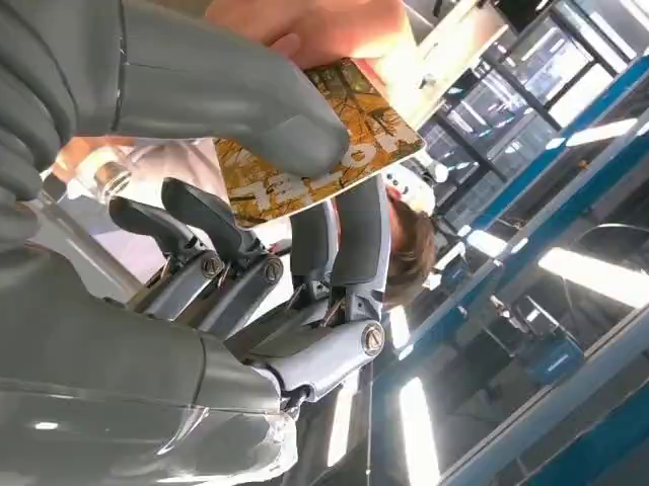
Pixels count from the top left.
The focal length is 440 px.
**Question:** Estimate depth: the spot at column 547, row 414.
**Answer:** 2.07 meters

**Question:** Estimate depth: the spot at column 567, row 105.
**Answer:** 5.19 meters

**Question:** What's the distance from my viewpoint to the spot at column 536, row 432?
**Answer:** 2.08 meters

**Question:** What's the distance from my viewpoint to the spot at column 387, row 377?
**Answer:** 3.93 meters

**Question:** What depth does the camera see the spot at column 125, row 178 at?
**Answer:** 0.56 meters

